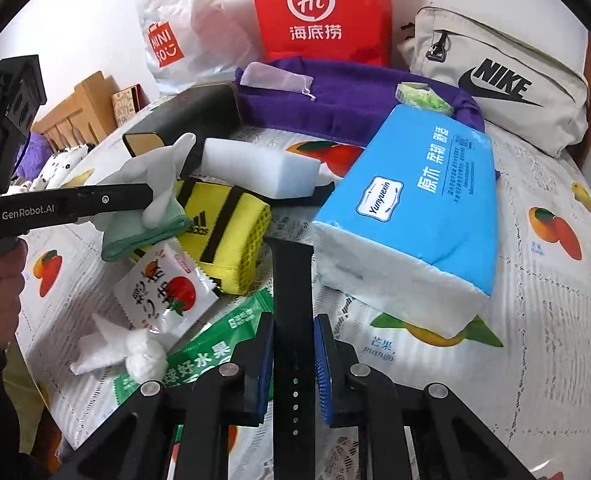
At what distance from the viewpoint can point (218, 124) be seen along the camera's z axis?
25.3 cm

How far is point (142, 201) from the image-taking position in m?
0.15

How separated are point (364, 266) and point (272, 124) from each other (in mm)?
225

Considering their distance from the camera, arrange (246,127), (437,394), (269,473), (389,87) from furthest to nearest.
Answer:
(389,87) → (246,127) → (269,473) → (437,394)

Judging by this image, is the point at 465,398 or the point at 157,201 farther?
the point at 157,201

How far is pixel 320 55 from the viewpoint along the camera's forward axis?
367 millimetres

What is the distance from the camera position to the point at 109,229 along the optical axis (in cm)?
14.9

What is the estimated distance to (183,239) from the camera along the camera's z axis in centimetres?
16.0

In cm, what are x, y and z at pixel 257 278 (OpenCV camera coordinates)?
(-2.4, 2.4, 15.7)

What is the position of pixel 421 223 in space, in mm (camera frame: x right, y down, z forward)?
(54, -8, 100)

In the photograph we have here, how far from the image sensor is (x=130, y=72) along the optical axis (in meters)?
0.61

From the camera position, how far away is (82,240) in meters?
0.21

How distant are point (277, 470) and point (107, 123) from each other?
3.627 feet

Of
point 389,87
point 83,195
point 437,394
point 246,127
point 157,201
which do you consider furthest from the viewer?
point 389,87

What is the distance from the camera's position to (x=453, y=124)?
0.498 ft

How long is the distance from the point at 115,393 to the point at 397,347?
0.581 feet

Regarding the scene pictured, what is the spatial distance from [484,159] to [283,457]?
0.20m

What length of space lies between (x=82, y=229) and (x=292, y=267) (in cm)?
26.0

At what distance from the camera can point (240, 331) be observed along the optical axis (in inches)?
5.14

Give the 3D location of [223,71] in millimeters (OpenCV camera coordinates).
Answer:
(-138, -329, 404)

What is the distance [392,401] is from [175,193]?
180 millimetres

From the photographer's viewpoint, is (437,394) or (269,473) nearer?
(437,394)

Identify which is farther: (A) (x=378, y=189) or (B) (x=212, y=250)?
(B) (x=212, y=250)
